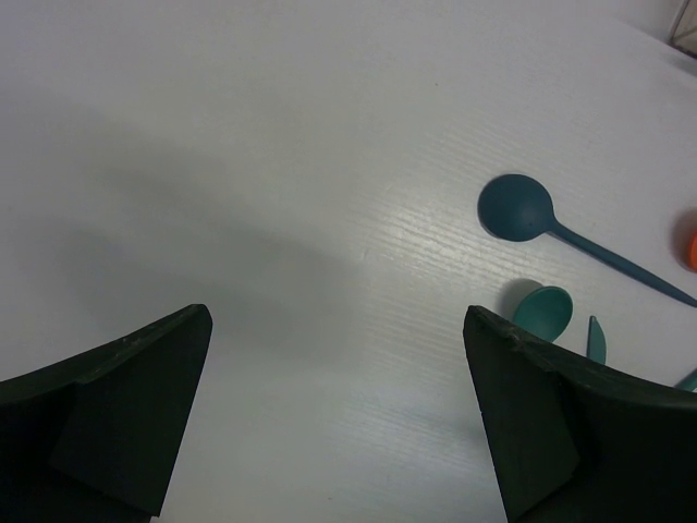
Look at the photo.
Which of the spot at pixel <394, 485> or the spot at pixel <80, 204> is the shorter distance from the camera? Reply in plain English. The spot at pixel <80, 204> is nearer.
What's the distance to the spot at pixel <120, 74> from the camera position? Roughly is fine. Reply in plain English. Around 24cm.
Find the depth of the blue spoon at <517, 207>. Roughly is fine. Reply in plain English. The camera is 26cm from the blue spoon at <517, 207>.
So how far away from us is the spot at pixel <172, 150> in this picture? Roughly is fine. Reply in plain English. It's roughly 25cm from the lens.
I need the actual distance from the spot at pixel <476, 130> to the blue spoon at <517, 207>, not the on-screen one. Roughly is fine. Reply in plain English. I'd say 5cm.
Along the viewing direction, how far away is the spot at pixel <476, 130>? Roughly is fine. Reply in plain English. The spot at pixel <476, 130> sits about 26cm away.
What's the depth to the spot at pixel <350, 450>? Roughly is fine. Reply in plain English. The depth is 28cm.
